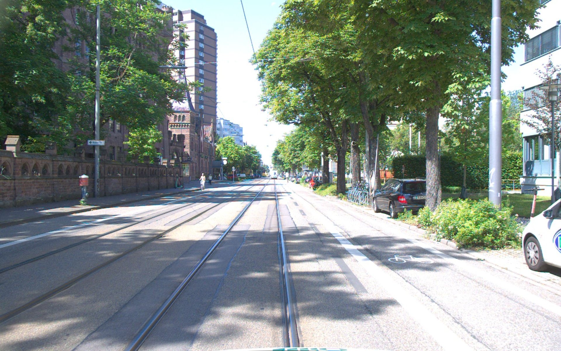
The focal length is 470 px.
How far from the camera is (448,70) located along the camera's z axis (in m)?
14.1

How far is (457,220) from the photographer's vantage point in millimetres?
11153

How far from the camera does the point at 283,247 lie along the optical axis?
10152 mm

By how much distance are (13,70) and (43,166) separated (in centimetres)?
442

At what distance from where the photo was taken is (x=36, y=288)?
6284 millimetres

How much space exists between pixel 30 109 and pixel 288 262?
36.4 meters

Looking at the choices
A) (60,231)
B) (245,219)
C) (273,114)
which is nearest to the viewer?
(60,231)

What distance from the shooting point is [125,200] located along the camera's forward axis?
2726 cm

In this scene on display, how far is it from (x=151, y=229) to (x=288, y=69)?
17617 mm

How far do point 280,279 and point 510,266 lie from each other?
4.32 meters

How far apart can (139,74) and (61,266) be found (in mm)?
29234

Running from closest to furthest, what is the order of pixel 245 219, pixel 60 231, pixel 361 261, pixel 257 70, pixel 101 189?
1. pixel 361 261
2. pixel 60 231
3. pixel 245 219
4. pixel 101 189
5. pixel 257 70

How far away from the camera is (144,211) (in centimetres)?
1958

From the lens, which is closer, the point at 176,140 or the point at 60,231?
the point at 60,231

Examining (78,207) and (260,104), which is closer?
(78,207)

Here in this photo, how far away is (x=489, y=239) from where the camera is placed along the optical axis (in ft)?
34.2

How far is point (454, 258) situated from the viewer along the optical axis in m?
8.93

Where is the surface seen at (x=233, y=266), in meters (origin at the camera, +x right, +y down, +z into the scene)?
(-0.86, 1.48, 7.86)

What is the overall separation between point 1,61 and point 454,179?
104 ft

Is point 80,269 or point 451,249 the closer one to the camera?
point 80,269

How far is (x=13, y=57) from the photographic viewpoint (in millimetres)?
22564

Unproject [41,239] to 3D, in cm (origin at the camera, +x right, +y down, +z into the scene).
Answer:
(-575, 150, 1112)

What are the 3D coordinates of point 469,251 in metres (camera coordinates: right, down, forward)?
(3.92, 1.60, 10.01)
